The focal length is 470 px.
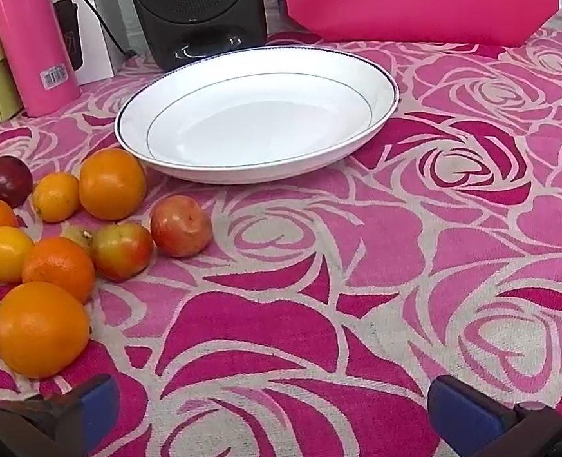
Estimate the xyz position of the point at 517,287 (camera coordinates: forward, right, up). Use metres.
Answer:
(0.199, 0.108, -0.026)

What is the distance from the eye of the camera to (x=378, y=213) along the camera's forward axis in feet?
0.85

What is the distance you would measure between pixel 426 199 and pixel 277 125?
0.13 m

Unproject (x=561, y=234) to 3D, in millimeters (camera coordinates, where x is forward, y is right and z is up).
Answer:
(227, 151, -1)

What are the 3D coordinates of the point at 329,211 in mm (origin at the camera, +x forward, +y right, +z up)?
(265, 27, 9)

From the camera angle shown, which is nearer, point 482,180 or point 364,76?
point 482,180

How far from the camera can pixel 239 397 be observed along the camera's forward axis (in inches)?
6.80

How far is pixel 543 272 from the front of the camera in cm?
20.4

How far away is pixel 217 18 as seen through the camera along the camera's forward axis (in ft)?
1.42

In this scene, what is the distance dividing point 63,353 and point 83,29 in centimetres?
40.1

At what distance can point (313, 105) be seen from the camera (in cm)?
36.7

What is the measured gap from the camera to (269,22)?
0.52 meters

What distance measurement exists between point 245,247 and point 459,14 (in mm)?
356

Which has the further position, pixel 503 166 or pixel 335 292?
pixel 503 166

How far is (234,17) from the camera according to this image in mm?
435

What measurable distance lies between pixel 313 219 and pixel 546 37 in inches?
16.73

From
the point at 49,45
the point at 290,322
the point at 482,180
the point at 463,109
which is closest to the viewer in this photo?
the point at 290,322

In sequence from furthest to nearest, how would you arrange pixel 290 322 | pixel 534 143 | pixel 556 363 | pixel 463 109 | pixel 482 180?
pixel 463 109
pixel 534 143
pixel 482 180
pixel 290 322
pixel 556 363

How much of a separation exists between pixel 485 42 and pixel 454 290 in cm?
35.5

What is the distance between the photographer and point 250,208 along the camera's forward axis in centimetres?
27.4

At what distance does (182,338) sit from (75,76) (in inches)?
14.66

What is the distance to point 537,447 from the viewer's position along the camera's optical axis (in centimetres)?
6.8

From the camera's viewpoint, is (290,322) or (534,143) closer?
(290,322)
